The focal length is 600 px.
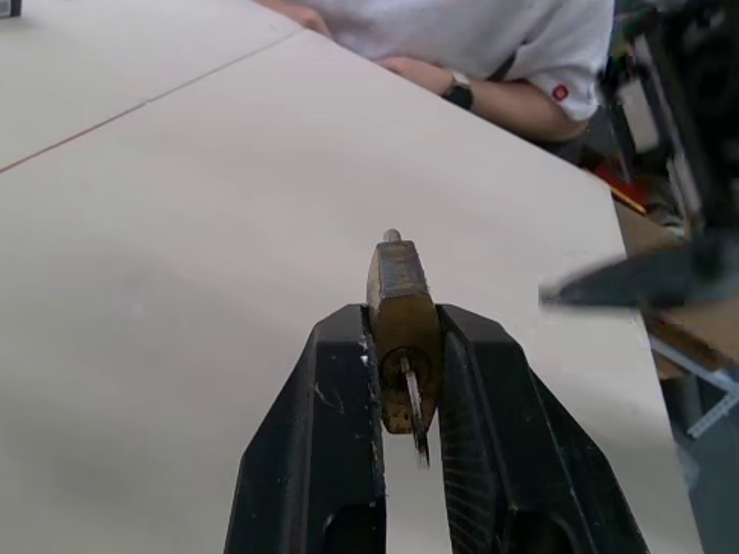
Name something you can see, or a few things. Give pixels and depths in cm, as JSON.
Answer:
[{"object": "tiny yellow-brass padlock", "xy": [402, 309], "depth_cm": 9.2}, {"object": "thin silvery key", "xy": [411, 385], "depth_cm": 9.0}]

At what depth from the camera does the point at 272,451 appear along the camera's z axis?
6.6cm

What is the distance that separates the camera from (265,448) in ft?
0.218

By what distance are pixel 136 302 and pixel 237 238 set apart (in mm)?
74

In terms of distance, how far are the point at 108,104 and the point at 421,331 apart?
0.321 m

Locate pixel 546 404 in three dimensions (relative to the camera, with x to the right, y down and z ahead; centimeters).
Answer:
(2.1, 1.5, 7.3)

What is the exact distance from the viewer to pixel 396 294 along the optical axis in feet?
0.303

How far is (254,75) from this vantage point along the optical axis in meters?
0.471

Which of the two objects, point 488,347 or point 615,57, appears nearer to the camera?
point 488,347

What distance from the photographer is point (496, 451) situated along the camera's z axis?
0.211 feet

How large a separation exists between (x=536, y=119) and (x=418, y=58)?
177 millimetres

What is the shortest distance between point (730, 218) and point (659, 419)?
223mm

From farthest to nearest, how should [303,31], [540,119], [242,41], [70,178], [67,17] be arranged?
1. [540,119]
2. [303,31]
3. [242,41]
4. [67,17]
5. [70,178]

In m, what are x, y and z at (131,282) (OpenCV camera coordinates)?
(-0.100, 0.002, 0.247)

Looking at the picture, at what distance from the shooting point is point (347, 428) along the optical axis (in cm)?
6.5

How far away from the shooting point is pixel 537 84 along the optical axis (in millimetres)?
823

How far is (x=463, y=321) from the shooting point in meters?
0.090

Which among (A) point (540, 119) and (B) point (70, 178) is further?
(A) point (540, 119)
